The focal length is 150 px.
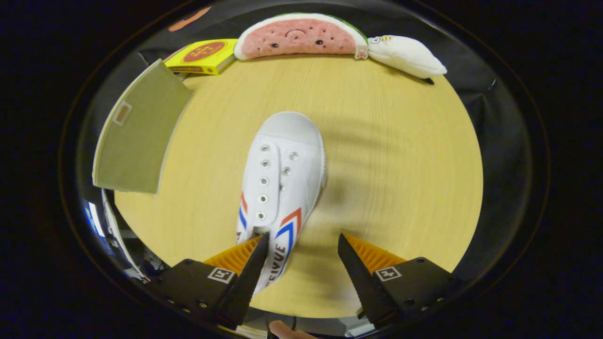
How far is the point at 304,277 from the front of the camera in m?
0.164

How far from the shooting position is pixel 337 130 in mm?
205

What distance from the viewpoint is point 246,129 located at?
0.206 m

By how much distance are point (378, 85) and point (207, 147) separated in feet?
1.097

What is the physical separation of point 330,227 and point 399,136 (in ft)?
0.614

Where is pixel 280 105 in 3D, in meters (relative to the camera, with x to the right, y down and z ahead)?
(-0.040, -0.123, 0.215)

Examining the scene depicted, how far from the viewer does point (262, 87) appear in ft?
0.735

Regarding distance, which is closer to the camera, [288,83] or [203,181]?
[203,181]

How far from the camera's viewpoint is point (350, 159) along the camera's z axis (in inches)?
7.73

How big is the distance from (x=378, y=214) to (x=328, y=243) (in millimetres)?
81

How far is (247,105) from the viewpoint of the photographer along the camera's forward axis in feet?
0.707

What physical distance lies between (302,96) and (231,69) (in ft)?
0.721

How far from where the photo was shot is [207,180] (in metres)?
0.189

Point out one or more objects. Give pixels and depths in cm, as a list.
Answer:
- round wooden table (401, 164): 19.3 cm

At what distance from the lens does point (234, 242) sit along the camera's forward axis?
0.564 feet

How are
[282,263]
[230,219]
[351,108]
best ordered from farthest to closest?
[351,108]
[230,219]
[282,263]

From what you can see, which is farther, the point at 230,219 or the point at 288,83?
the point at 288,83

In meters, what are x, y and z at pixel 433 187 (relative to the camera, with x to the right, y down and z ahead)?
(0.213, 0.027, 0.184)
